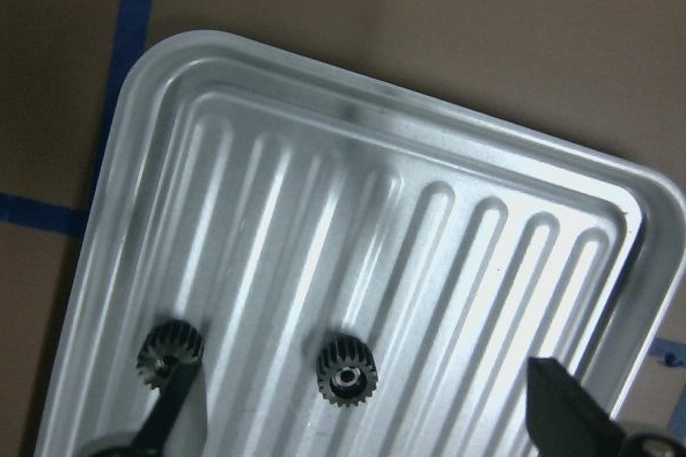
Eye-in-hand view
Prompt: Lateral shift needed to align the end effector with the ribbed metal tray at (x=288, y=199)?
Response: Left 2.4cm

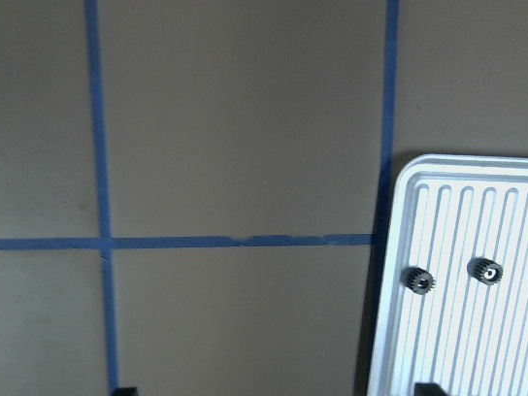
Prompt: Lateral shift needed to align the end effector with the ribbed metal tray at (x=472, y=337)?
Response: Right 20.6cm

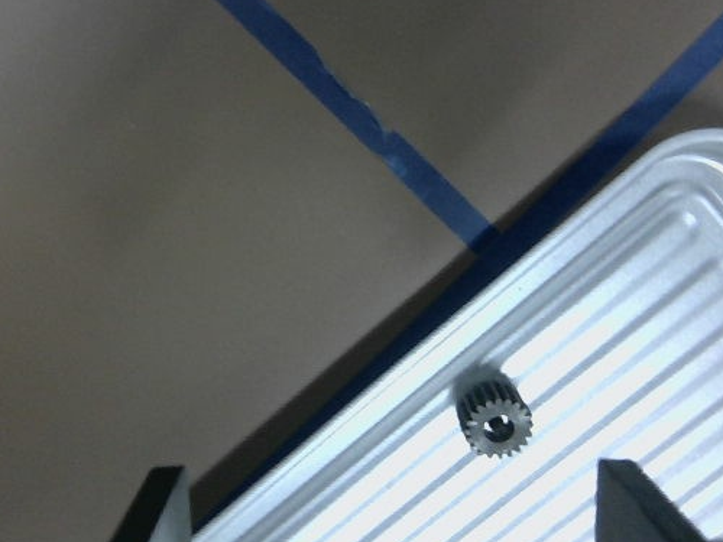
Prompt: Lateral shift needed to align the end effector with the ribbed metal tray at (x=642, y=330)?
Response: Right 8.5cm

